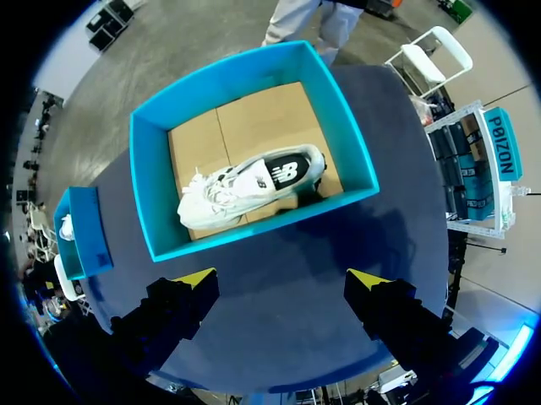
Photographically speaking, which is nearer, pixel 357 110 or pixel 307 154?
pixel 307 154

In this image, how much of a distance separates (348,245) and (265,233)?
18.1 centimetres

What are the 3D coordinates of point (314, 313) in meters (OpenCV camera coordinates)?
(0.076, 0.256, 0.370)

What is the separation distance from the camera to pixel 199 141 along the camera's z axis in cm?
35.8

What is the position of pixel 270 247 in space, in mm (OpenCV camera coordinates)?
(-24, 84, 366)

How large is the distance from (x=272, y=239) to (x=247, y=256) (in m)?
0.067

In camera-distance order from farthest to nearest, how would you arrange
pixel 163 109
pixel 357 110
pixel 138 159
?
1. pixel 357 110
2. pixel 163 109
3. pixel 138 159

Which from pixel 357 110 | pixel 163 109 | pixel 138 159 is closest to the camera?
pixel 138 159

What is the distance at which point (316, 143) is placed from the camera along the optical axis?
35.5 cm

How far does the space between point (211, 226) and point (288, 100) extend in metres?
0.317

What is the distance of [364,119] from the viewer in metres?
0.354

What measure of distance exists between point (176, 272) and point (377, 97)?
0.691 metres

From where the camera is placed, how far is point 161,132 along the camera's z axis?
0.333 meters

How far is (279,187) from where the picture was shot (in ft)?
1.035

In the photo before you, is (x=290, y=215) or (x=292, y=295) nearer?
(x=290, y=215)

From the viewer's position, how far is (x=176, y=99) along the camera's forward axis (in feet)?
0.867

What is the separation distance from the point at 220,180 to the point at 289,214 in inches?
4.94

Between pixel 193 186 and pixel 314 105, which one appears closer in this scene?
pixel 193 186

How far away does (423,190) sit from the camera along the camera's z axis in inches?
13.96

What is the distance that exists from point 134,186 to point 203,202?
0.450ft

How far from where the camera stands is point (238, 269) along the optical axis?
370 mm

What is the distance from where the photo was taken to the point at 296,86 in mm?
349

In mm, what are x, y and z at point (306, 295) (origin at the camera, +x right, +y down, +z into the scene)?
(55, 202, 369)
